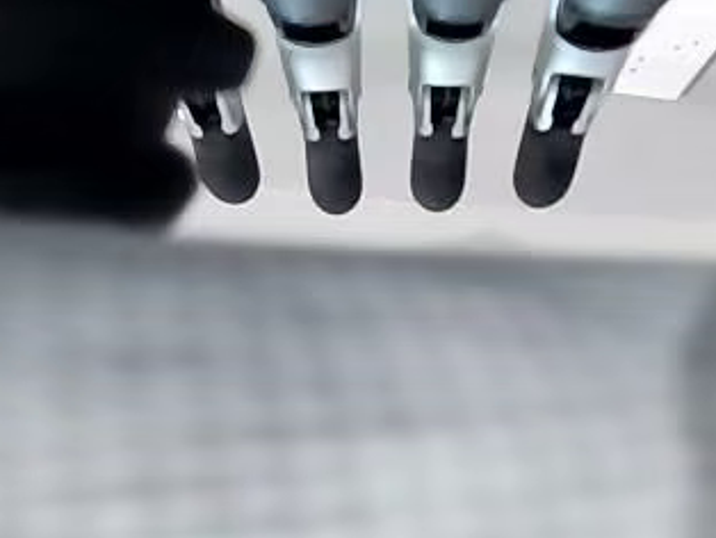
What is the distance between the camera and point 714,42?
62.5 cm

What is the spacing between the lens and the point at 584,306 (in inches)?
2.47

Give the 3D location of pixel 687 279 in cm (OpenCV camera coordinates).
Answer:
(3.1, 0.1, 6.8)

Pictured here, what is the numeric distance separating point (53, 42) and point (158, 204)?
0.017 m

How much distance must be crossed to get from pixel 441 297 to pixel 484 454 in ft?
0.047

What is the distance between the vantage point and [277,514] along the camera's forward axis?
0.156ft

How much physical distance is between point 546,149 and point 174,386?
0.115m

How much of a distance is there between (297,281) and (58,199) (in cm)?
2.3

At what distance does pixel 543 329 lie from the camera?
0.061m

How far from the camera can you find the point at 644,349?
6.1cm

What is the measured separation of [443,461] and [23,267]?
3.7 cm

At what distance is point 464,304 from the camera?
61 millimetres

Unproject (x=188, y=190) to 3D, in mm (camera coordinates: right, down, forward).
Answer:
(-18, -8, 78)

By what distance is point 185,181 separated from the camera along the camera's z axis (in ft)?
0.241

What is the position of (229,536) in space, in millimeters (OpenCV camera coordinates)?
(-8, 18, 46)

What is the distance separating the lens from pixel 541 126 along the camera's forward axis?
0.479 ft

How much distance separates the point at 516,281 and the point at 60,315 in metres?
0.038

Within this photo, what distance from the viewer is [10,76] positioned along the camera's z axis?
59 millimetres
